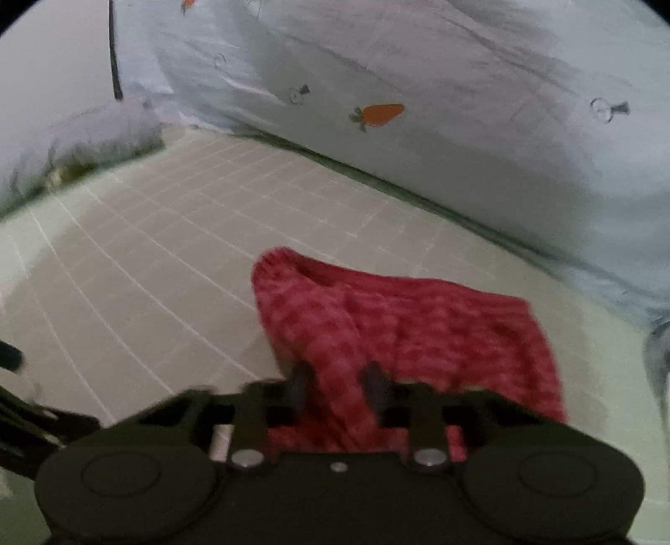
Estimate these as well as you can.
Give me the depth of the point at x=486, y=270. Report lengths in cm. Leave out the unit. 34
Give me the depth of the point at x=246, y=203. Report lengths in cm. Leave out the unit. 35
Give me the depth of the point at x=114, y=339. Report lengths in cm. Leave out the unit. 20
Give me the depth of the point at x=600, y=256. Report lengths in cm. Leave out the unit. 31
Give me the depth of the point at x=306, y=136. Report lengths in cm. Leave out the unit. 43
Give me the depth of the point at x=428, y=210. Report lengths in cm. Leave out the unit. 41
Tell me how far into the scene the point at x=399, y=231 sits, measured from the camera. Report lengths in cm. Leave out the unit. 36
